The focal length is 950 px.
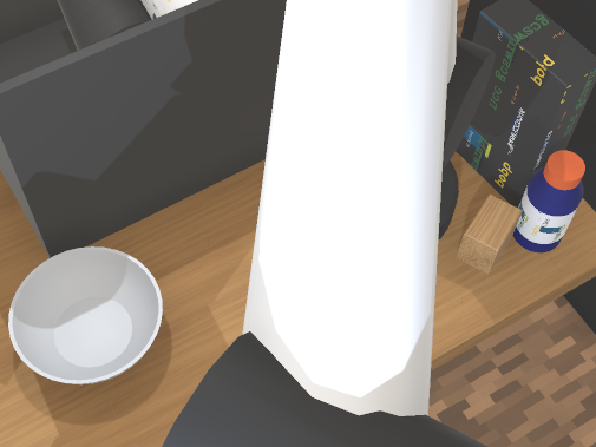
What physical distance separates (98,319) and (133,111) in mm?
180

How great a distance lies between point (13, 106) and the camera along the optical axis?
0.64 m

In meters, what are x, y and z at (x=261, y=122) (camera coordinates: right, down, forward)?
(-0.032, -0.088, 0.823)

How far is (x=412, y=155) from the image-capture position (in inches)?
14.04

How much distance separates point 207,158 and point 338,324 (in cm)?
51.1

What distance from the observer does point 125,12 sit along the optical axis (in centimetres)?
81.9

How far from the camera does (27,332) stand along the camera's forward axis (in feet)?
2.48

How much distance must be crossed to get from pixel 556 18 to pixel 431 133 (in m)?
1.05

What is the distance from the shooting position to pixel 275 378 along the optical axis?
32.0cm

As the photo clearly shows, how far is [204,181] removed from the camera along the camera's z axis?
0.84 meters

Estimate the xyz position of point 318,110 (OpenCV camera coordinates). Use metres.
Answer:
(0.008, -0.043, 0.360)

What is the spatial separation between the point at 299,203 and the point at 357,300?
44mm

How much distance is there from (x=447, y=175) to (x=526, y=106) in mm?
101

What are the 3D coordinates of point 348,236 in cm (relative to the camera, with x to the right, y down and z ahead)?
(1.8, 0.5, 33.8)

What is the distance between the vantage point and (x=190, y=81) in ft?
2.39

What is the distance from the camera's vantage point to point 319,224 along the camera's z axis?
34.1cm

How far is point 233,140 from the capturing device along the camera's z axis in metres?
0.82
